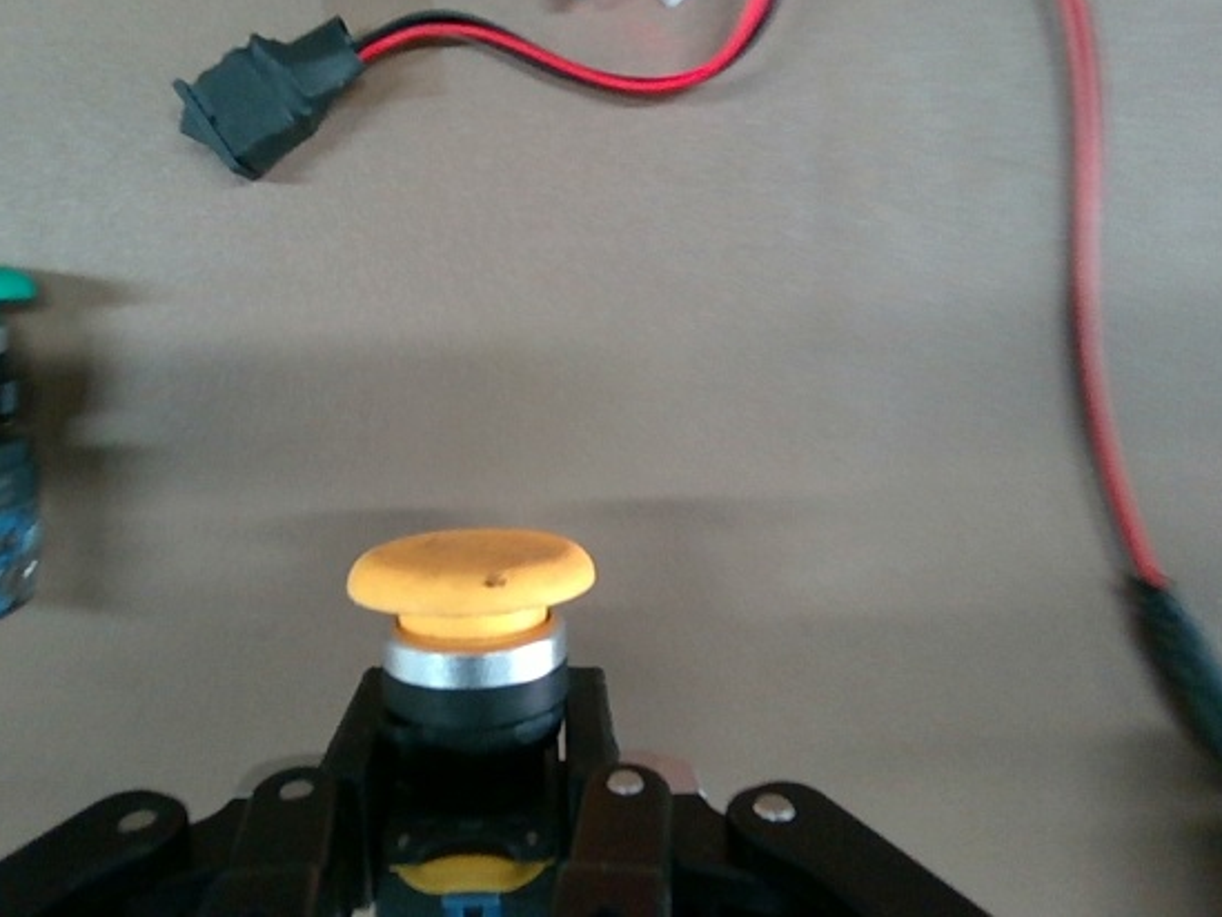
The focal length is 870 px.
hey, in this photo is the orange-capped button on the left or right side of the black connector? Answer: right
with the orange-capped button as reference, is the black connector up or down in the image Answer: up
